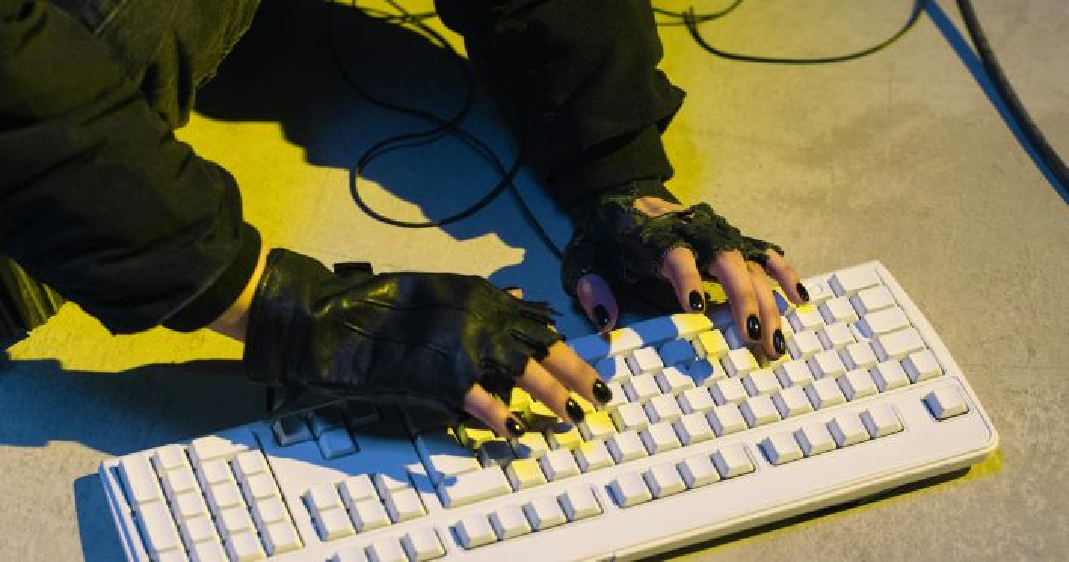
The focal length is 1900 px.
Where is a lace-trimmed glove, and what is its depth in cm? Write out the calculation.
Position in the image: (390, 334)
Opposite edges: (251, 322), (556, 340)
Span in the image = √((556 − 251)² + (340 − 322)²) = 306 px
Physical span ≈ 15.5 cm
Distance = focal length × physical span / span in the image = 1900 × 15.5 / 306 = 96.2 cm
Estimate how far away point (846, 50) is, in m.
1.228
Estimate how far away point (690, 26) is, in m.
1.244
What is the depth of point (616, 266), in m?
1.070
